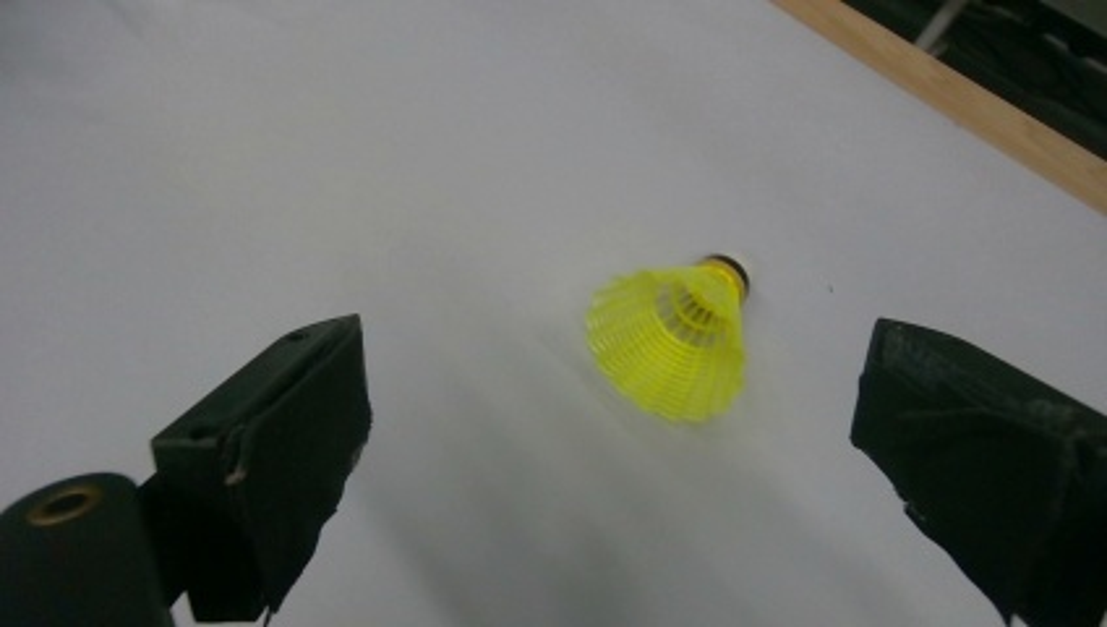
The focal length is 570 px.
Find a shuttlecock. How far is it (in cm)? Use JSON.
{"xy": [672, 340], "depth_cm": 24.5}
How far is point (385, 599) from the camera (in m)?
0.185
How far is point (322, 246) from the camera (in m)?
0.251
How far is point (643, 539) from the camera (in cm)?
20.6
